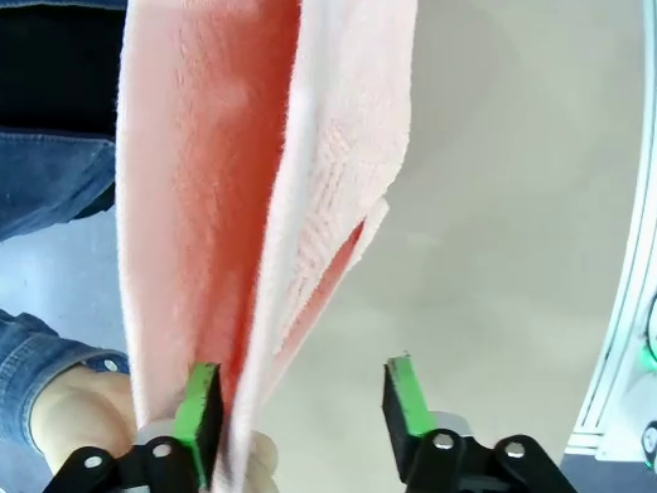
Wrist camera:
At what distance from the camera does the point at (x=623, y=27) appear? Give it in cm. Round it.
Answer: 42cm
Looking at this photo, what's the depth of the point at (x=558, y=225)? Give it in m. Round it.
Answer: 0.49m
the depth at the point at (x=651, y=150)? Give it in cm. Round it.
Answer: 56cm
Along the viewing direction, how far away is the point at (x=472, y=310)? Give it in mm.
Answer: 529mm
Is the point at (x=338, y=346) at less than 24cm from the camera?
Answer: no
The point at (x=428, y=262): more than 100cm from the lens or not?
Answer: no
